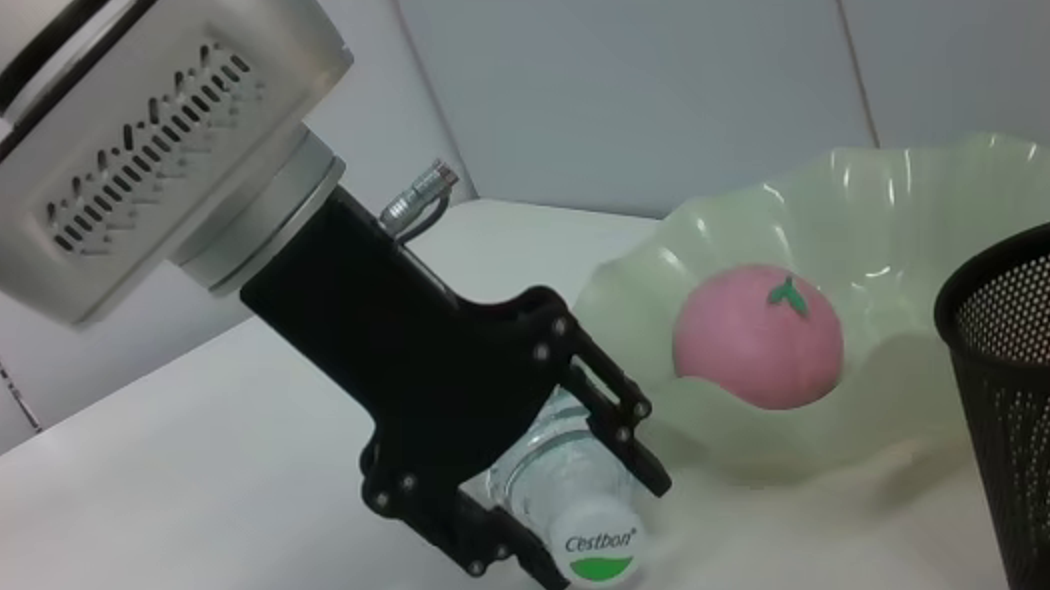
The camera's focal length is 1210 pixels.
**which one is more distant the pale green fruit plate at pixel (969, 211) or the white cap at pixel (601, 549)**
The pale green fruit plate

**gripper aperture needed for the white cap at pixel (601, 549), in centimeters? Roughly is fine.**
Approx. 3 centimeters

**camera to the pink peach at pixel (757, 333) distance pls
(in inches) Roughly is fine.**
Approx. 18 inches

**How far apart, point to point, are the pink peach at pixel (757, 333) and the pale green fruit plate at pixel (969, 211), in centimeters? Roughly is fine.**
Approx. 13 centimeters

